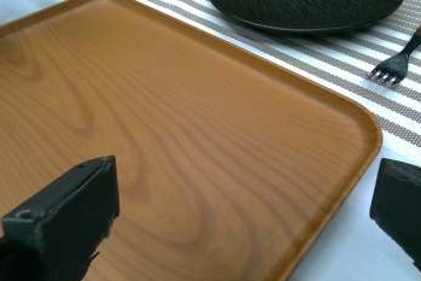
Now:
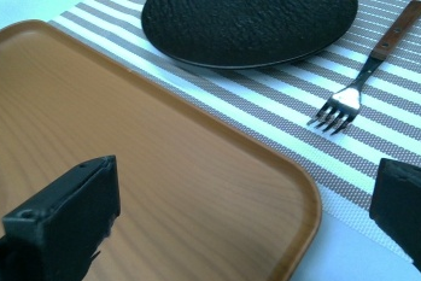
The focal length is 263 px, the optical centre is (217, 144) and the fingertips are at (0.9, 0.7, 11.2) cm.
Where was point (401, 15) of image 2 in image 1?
out of view
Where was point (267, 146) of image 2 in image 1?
[329, 89]
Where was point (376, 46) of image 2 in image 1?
out of view
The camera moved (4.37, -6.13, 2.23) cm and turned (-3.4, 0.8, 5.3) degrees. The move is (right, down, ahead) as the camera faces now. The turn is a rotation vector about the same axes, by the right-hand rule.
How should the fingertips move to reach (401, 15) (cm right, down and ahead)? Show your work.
Same point in image 1: out of view, so can't triangulate
Estimated depth ≈ 24.5 cm
Right of the camera ≈ 17.3 cm
Down from the camera ≈ -12.2 cm
From the fingertips = (right, down, depth) - fingertips = (17.3, -12.2, 24.5) - (0.9, 0.7, 11.2) = (16.4, -12.9, 13.3) cm
If I closed now, would that point be between the fingertips? no
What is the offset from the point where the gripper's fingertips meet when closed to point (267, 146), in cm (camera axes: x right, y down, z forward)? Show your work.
Same point in image 1: (329, 89)
Lens distortion: small
With the camera's turn undone = (329, 89) rotated by (3.4, -0.8, -5.3) degrees = (320, 63)
Parallax in y = 63 - 146 = -83 px
Pixels from centre = 63 - 144 = -81 px
Depth = (focal length * move down - pixels from centre * move ahead) / parallax = (263 * (-6.13) - (-81) * 2.23) / (-83) = (-1612.19 - (-180.63)) / (-83) = -1431.56 / (-83) = 17.2 cm
Right of the camera = (x - centre x) * depth / focal length = (267 - 217) * 17.2 / 263 = 3.3 cm
Down from the camera = (y - centre y) * depth / focal length = (146 - 144) * 17.2 / 263 = 0.1 cm
From the fingertips = (right, down, depth) - fingertips = (3.3, 0.1, 17.2) - (0.9, 0.7, 11.2) = (2.4, -0.6, 6.0) cm
If I closed now, would that point be between the fingertips? no
